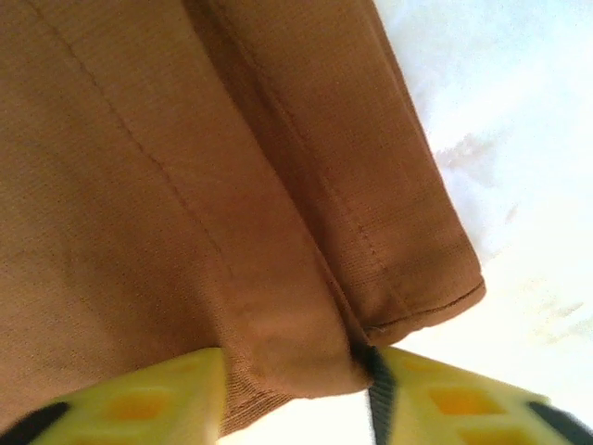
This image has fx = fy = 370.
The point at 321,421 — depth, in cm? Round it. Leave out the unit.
11
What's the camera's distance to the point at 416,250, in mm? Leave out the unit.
83
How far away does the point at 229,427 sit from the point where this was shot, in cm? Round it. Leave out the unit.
10
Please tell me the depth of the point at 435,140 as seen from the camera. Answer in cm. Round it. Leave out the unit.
8
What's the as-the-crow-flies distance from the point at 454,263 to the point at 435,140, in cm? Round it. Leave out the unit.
3
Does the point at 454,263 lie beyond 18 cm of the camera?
No.
